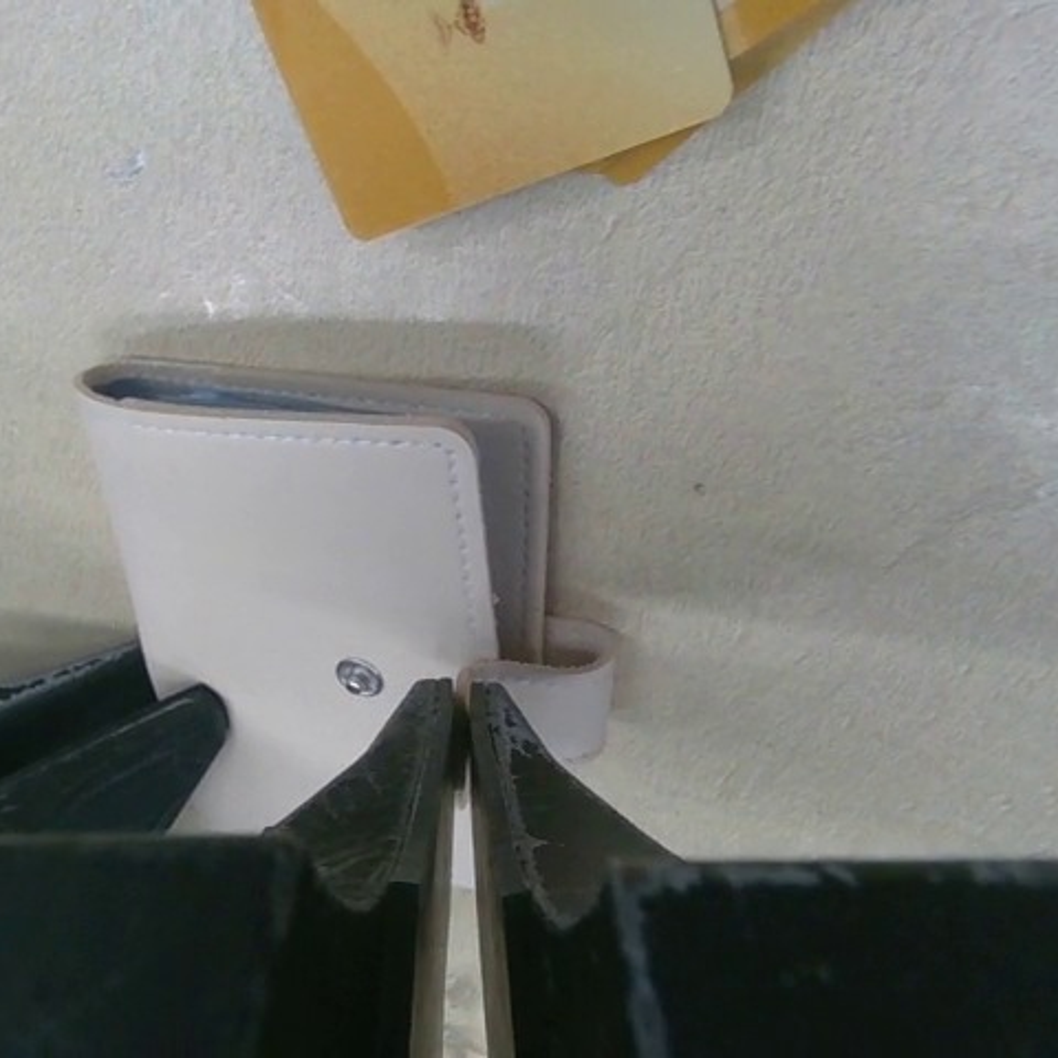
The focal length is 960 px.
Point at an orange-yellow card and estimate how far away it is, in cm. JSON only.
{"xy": [461, 98], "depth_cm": 12.0}
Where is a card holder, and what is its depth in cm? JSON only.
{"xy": [325, 501], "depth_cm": 14.9}
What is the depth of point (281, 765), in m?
0.19
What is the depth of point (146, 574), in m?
0.17
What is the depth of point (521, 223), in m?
0.14
